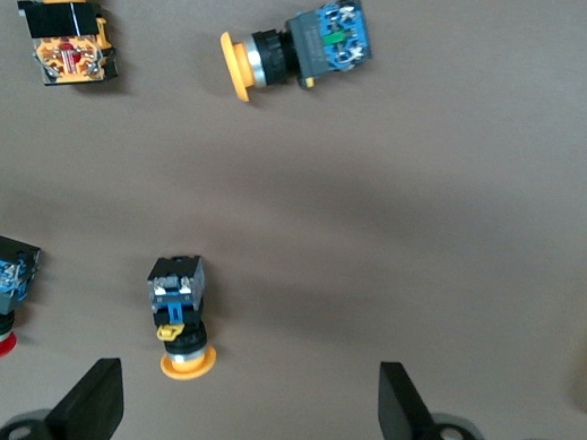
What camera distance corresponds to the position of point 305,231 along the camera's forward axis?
0.997 ft

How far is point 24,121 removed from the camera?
26.8cm

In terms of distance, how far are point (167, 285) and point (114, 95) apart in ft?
0.403

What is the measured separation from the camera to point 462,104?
280 mm

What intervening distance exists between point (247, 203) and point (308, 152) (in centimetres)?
5.3

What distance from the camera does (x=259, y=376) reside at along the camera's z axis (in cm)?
34.4

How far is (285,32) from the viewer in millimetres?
236

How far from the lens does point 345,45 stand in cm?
23.7

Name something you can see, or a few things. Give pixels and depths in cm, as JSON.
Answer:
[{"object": "button", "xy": [180, 321], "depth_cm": 28.2}]

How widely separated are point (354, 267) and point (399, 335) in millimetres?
69

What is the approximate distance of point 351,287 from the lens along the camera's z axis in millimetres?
321

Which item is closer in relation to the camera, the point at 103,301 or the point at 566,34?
the point at 566,34

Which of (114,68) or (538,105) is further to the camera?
(538,105)

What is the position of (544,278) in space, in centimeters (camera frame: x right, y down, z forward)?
(18.6, 4.4, 32.8)

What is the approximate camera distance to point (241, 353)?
33.6 cm

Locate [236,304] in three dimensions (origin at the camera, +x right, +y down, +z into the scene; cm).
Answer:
(-4.2, 6.2, 32.1)

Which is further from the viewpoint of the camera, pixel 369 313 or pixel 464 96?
pixel 369 313

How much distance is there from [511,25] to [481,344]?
230 mm
